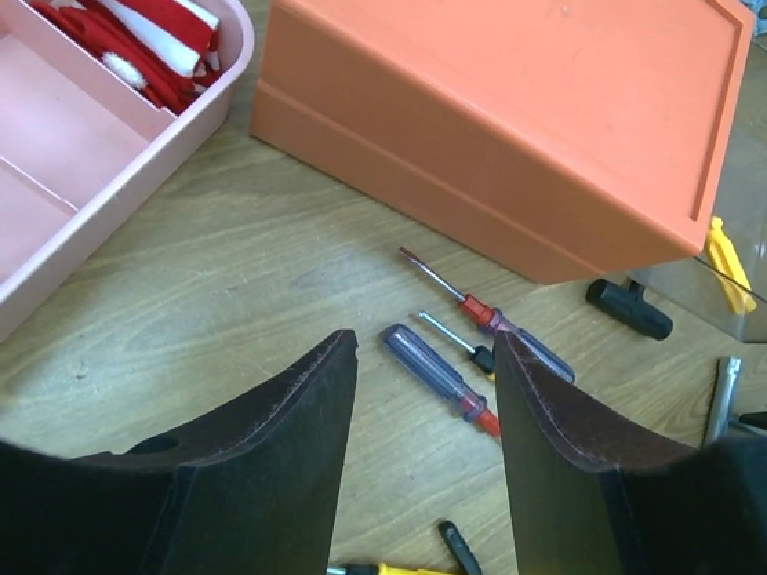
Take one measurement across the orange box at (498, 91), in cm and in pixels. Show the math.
True size ≈ 24.2 cm
Endpoints: (265, 51), (728, 131)
Size in the image = √((728 - 265)² + (131 - 51)²) = 470 px
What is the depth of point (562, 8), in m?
0.26
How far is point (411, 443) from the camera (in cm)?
35.4
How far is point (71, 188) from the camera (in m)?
0.29
